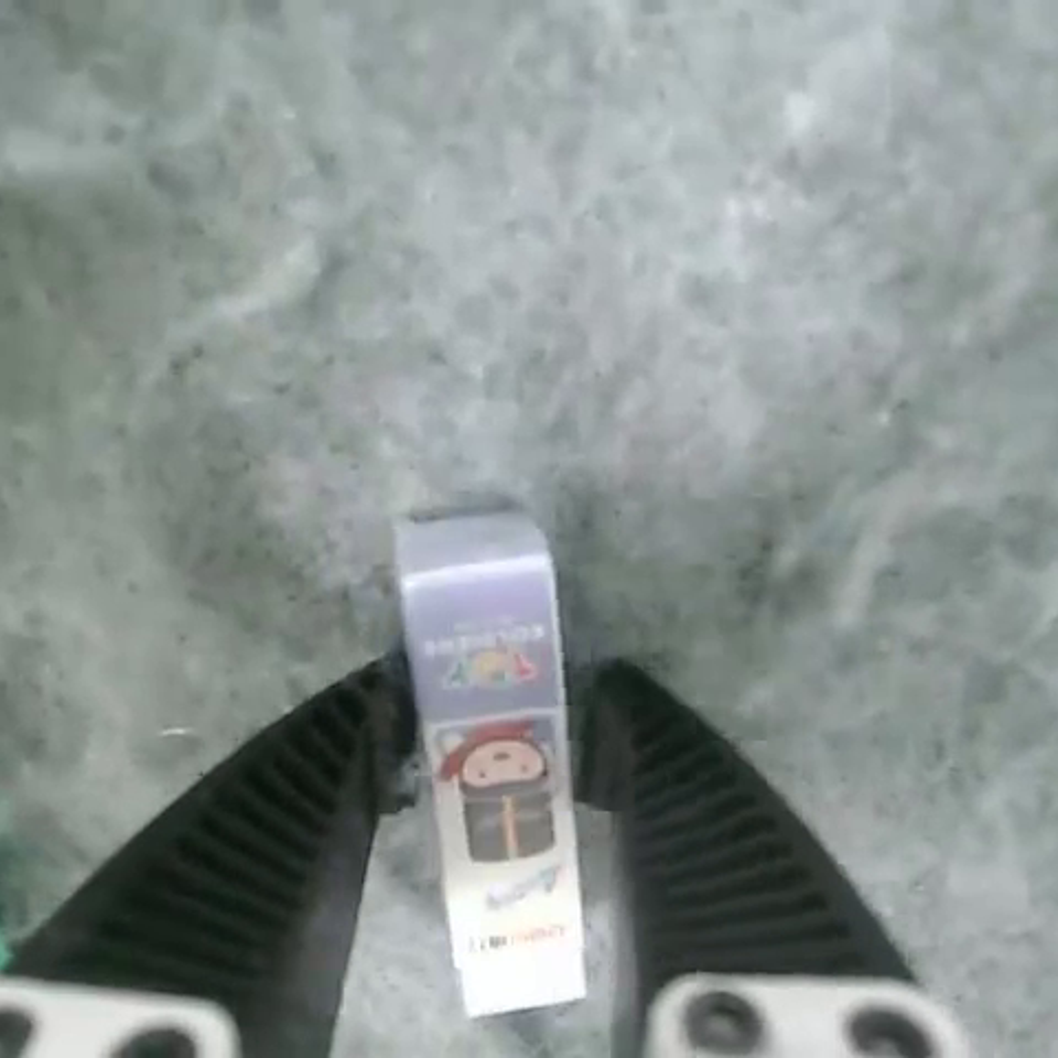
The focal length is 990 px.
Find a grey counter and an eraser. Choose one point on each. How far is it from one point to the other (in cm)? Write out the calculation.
Grey counter: pixel (838, 265), depth ≈ 10.7 cm
Eraser: pixel (481, 640), depth ≈ 11.2 cm
Gap in the image plane ≈ 5.6 cm
Depth gap = 11.2 − 10.7 = 0.5 cm
Straight-line distance = √(gap in the image plane² + depth gap²) = √(5.6² + 0.5²) = 5.6 cm
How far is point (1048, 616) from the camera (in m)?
0.12
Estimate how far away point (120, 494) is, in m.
0.11
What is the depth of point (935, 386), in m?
0.11
